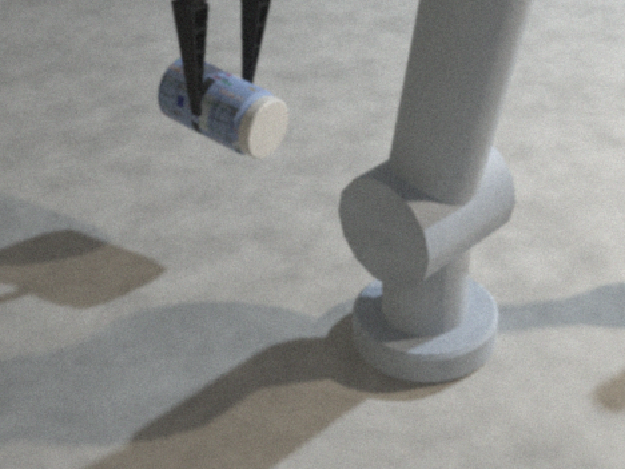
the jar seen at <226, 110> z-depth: 96.0 centimetres
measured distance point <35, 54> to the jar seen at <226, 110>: 70.7 centimetres
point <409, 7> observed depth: 159.5 centimetres
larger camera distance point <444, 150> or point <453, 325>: point <453, 325>
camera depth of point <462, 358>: 85.1 centimetres
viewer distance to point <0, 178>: 121.7 centimetres
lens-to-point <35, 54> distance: 153.9 centimetres
